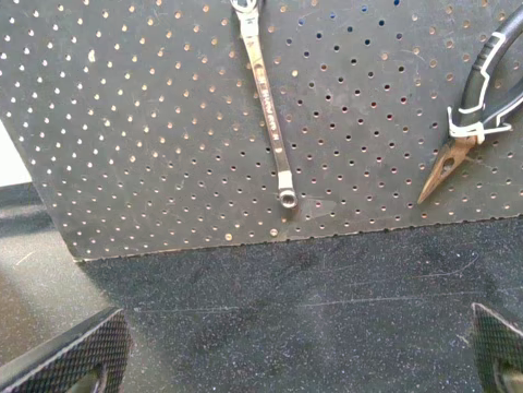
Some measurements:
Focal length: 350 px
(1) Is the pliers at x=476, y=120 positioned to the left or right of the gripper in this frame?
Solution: right
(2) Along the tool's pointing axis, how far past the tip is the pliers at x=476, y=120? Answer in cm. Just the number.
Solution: 21.6
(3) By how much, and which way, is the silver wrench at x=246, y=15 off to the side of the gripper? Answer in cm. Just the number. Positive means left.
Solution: 5.0
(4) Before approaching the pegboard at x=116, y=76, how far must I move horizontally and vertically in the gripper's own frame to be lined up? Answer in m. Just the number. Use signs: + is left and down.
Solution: [0.181, -0.028]
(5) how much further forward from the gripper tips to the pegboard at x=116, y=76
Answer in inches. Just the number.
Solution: 10.3
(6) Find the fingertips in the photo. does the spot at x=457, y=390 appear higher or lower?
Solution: lower
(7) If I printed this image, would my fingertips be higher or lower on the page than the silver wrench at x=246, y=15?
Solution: lower
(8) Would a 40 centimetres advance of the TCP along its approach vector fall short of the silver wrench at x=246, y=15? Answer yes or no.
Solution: no
